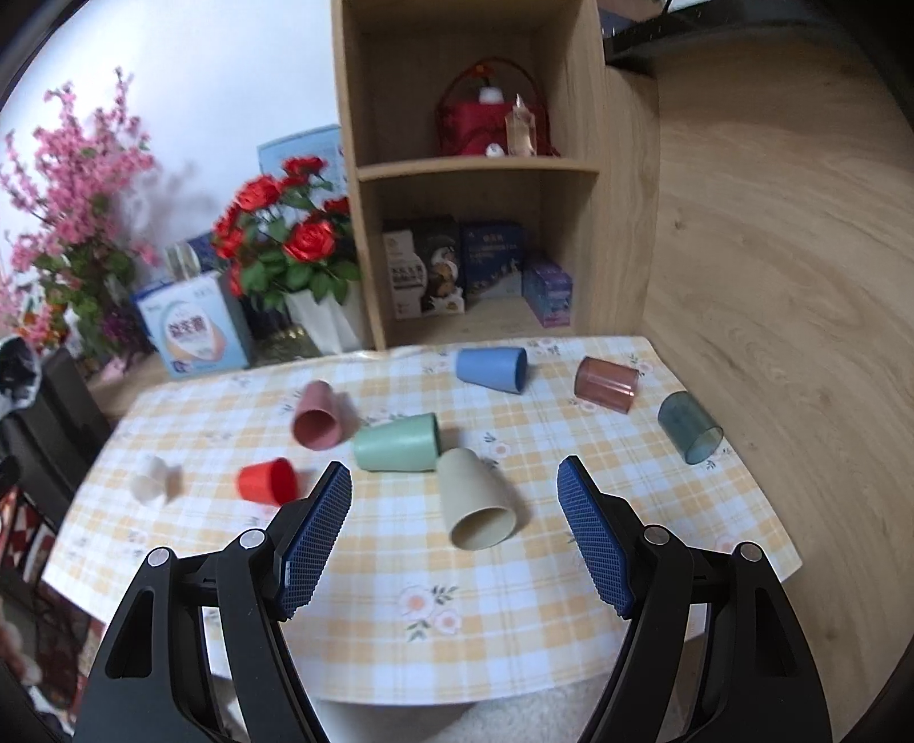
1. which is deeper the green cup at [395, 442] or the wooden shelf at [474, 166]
The wooden shelf.
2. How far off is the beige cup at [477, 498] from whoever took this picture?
Approximately 33.0 centimetres.
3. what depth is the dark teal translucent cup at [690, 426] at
Approximately 39.5 centimetres.
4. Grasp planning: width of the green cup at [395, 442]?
Approximately 6.6 centimetres.
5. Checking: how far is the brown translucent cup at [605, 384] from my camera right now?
Approximately 49.8 centimetres.
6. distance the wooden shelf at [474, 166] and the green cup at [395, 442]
Approximately 43.1 centimetres.
